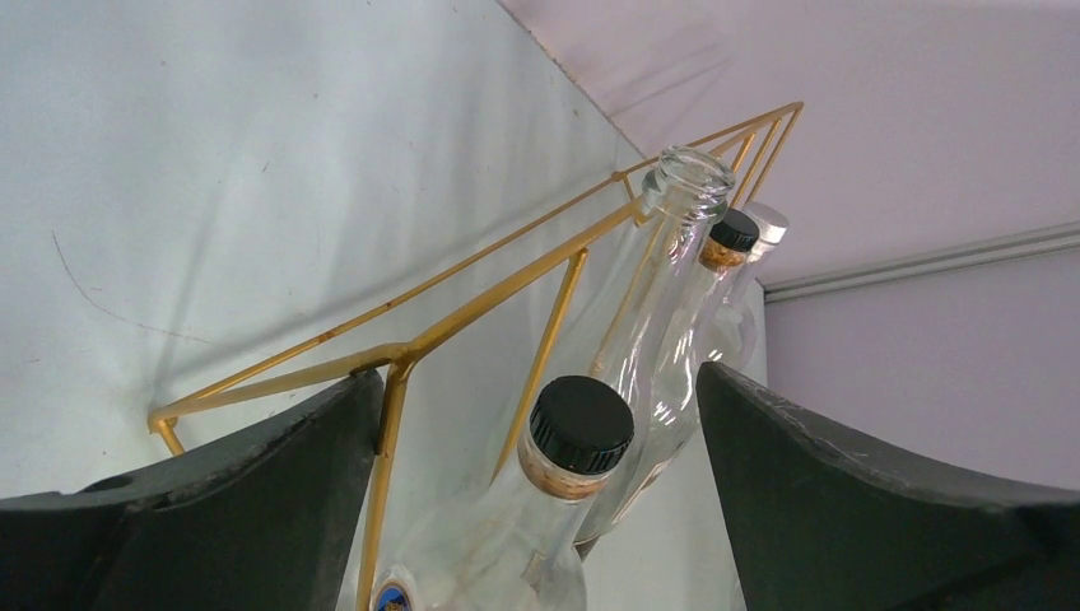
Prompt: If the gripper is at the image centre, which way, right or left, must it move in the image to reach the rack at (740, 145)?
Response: right

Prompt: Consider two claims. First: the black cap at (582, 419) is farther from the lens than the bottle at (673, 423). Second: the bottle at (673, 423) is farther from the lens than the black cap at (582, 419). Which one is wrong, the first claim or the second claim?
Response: the first claim

